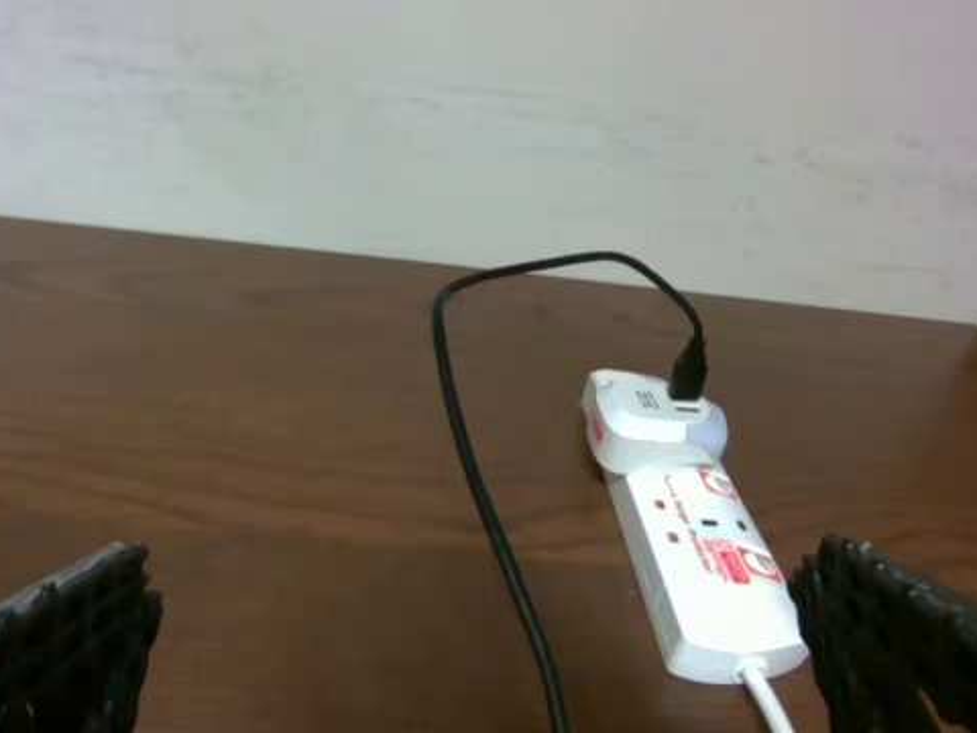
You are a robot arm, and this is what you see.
(1) distance left right from fingers to the black plug? Roughly is fine.
Solution: 13 cm right.
(2) What's the lateral misalignment of the white adapter at <713, 581> relative to the jaws? Roughly is fine.
Solution: 11 cm right.
(3) how far forward along the gripper's pointing direction is the black plug relative to the finger tips
Roughly is fine.
Solution: 27 cm.
